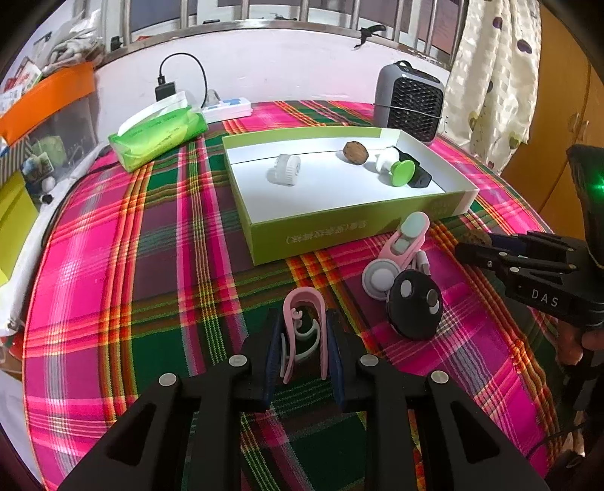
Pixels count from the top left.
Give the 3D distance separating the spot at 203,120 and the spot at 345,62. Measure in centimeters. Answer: 43.1
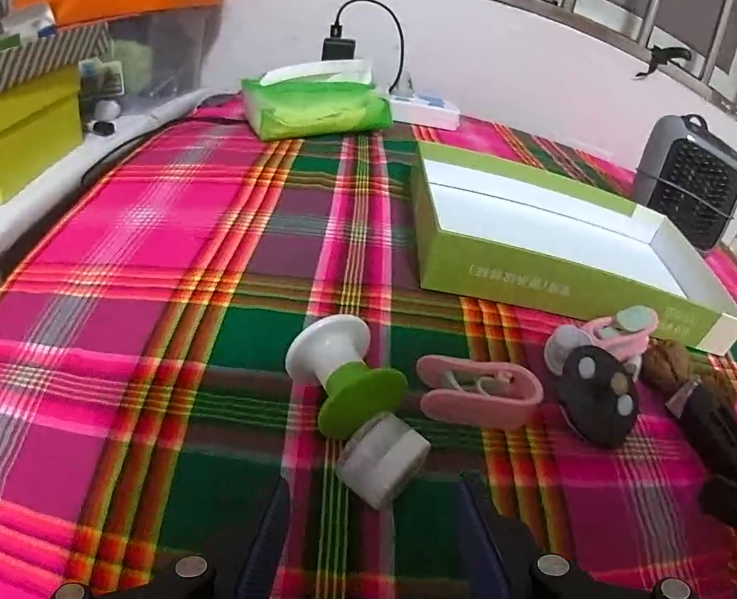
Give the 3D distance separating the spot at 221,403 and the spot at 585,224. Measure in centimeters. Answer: 32.3
